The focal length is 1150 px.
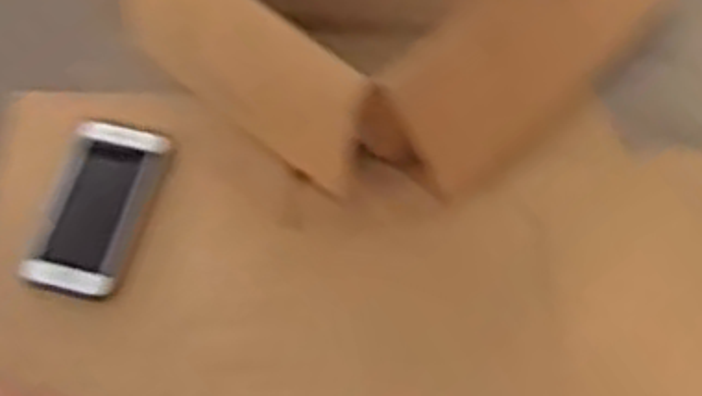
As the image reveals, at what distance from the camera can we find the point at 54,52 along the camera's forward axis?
1092mm

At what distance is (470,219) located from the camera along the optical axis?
964 millimetres

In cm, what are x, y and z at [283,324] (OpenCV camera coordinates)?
(-5.5, 10.4, 95.7)

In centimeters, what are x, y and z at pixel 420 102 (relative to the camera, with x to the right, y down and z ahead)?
(5.5, -7.5, 90.4)

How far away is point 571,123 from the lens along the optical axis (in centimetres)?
97.5

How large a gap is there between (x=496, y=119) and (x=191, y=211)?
27.3 centimetres

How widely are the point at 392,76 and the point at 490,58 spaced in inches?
3.13

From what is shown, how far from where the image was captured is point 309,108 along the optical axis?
999 mm

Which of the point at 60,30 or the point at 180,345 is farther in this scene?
the point at 60,30

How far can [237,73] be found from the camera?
3.345 ft

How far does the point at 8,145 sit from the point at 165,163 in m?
0.16

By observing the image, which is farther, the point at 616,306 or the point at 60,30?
the point at 60,30

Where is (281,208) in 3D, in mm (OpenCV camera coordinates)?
(-58, 9, 989)

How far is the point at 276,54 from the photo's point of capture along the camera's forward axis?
1.01 metres

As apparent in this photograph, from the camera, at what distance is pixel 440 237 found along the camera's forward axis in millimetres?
961

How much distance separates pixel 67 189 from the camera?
1041mm

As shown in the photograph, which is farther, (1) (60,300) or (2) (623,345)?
(1) (60,300)

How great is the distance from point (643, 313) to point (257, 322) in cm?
31.6

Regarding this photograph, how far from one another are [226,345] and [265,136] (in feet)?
0.60

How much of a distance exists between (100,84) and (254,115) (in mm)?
157

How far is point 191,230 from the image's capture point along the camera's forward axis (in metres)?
1.00
